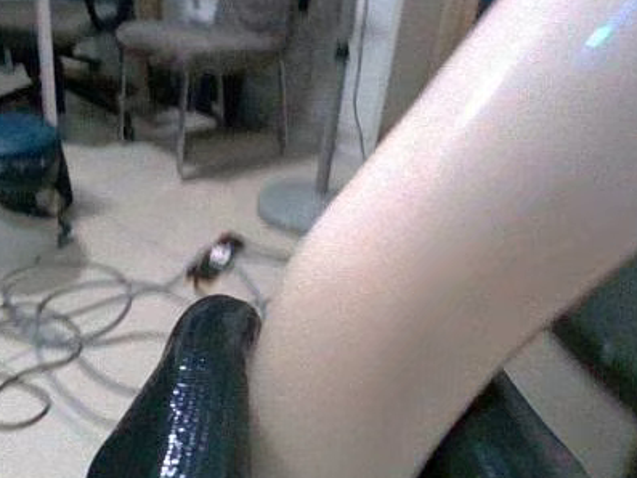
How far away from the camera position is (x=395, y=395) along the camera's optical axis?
64 mm

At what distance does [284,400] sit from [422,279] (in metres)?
0.019

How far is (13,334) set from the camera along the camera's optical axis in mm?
1164

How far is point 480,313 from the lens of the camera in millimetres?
62

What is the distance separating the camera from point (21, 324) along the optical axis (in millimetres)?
1189

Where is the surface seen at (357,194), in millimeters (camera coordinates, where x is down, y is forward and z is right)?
(-4, 65, 4)

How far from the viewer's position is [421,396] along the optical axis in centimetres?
6.4

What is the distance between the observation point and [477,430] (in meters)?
0.065

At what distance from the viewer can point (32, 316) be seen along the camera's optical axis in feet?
3.976

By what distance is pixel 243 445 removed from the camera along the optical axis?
60 millimetres

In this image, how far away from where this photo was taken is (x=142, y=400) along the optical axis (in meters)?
0.064

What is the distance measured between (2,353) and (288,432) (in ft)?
3.951

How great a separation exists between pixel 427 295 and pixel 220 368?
0.075 feet

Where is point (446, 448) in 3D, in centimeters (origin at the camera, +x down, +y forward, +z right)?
(2.1, 6.6, 1.3)

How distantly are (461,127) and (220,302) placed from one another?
3.7 cm

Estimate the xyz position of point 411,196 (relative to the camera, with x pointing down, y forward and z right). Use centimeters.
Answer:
(-0.4, 6.1, 0.8)
